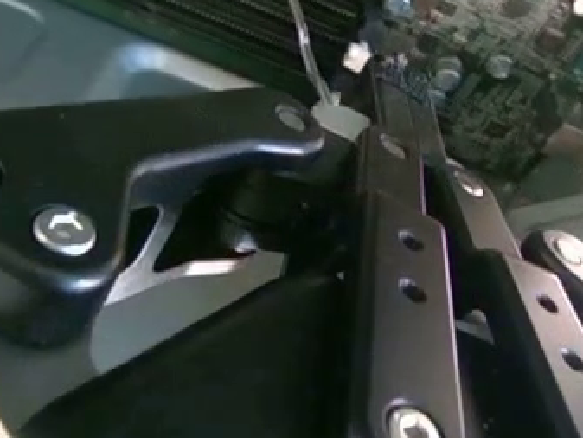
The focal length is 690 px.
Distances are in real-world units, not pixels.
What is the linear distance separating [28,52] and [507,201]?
17.4 cm

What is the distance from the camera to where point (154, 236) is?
3.99 inches

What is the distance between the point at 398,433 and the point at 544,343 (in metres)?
0.028

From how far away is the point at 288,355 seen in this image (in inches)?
3.06

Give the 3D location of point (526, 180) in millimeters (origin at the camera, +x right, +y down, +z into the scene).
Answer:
(88, -14, 252)

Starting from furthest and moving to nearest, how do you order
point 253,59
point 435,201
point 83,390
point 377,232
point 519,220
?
1. point 253,59
2. point 519,220
3. point 435,201
4. point 377,232
5. point 83,390

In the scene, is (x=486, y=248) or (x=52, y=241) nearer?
(x=52, y=241)

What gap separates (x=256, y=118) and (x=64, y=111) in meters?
0.031

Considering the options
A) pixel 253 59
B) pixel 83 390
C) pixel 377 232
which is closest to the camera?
pixel 83 390

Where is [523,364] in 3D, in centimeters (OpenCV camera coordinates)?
(2.8, 1.7, 8.3)

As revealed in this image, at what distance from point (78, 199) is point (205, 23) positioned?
6.25 inches

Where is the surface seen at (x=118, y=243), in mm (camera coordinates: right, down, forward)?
(-19, 3, 78)

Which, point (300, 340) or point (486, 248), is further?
point (486, 248)

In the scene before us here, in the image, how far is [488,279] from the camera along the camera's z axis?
98 mm

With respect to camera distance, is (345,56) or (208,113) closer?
(208,113)

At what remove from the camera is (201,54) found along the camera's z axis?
0.235 metres

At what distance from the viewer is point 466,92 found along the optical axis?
0.232m

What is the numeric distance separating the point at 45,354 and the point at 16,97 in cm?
14.2

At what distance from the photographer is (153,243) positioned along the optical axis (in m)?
0.102

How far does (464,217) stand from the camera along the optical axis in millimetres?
113

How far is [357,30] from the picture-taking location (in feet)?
0.670

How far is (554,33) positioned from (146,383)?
19.0cm

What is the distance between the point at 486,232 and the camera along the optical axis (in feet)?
0.368
